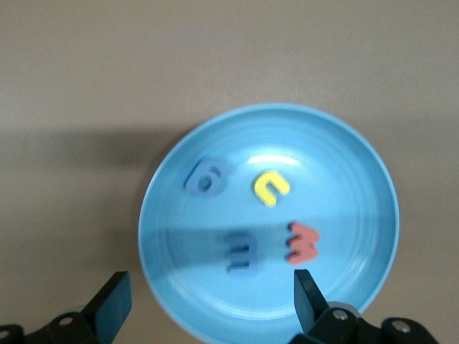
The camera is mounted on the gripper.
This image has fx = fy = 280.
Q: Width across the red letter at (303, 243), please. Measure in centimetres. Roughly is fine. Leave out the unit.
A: 2
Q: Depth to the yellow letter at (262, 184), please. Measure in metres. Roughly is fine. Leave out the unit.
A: 0.21
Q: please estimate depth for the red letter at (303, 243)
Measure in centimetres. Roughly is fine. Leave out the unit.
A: 22
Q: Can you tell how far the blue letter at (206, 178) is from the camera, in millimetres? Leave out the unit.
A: 215
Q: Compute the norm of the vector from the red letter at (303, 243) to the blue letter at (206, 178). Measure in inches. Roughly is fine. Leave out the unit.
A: 4
